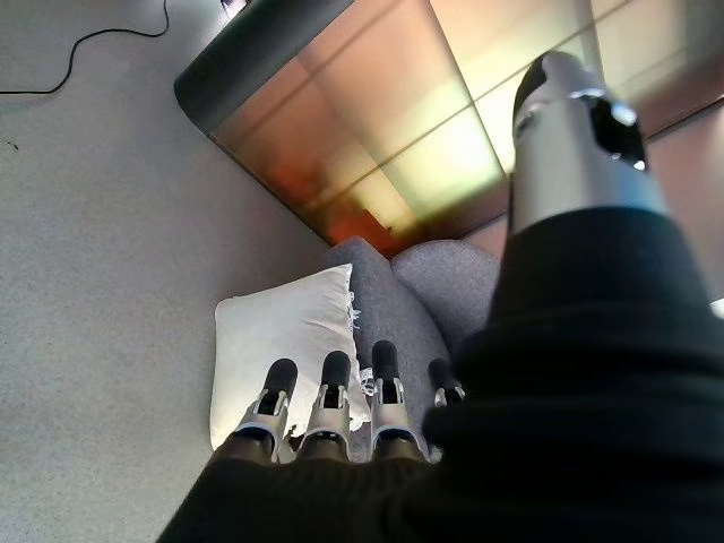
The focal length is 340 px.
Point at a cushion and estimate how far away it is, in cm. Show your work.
Location: (298, 321)
Opposite edges: (216, 364), (354, 347)
Span in the image = sqrt((354 - 216)^2 + (364 - 347)^2) = 139 px
Physical span: about 34.8 cm
Distance = focal length * physical span / span in the image = 340 * 34.8 / 139 = 85.1 cm
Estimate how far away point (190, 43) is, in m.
1.496
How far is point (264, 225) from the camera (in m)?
1.391
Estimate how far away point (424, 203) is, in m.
1.707
